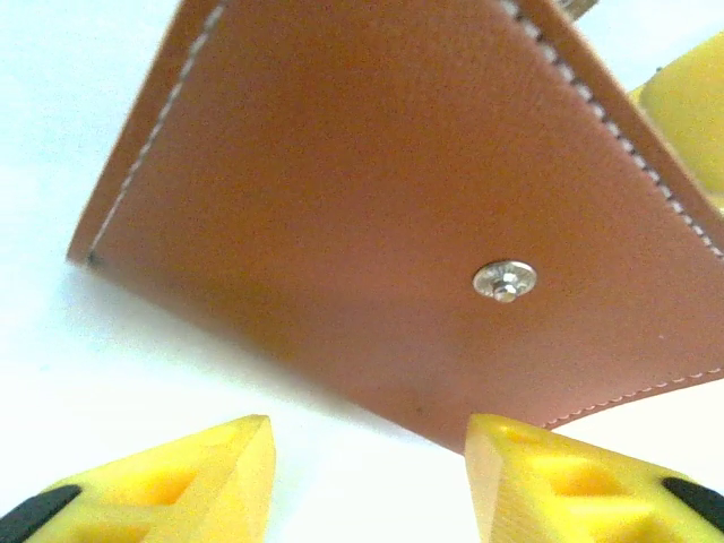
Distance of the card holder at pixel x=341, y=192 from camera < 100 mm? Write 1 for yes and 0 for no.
1
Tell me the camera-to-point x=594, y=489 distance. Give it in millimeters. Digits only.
69
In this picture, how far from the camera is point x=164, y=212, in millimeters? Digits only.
61
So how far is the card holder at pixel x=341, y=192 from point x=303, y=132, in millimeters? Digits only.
9
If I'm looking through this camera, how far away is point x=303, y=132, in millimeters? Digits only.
51
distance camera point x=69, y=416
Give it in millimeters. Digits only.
79
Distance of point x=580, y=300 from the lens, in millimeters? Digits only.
68
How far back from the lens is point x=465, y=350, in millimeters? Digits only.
80
